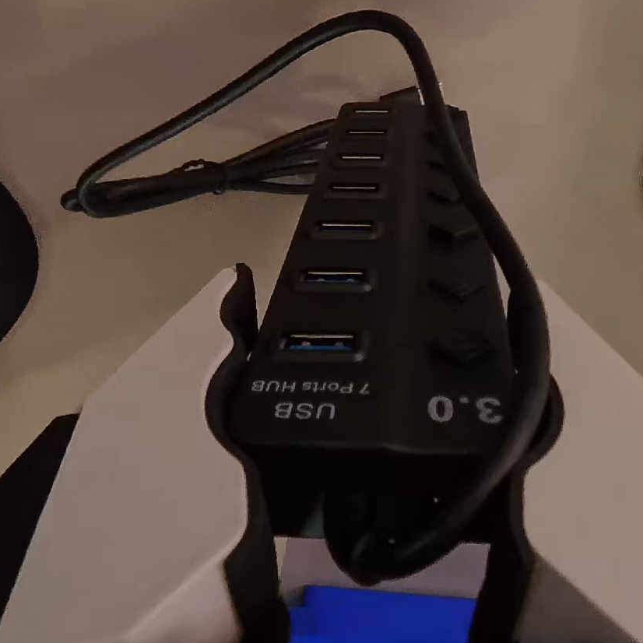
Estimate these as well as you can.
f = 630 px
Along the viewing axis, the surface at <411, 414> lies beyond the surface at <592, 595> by 3.0 cm.
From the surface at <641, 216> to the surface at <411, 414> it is 28.0 cm.
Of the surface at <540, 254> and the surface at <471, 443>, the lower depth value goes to the surface at <471, 443>.
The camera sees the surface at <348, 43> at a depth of 28.8 cm.
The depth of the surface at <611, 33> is 29.8 cm.
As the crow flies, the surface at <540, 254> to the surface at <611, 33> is 11.2 cm.
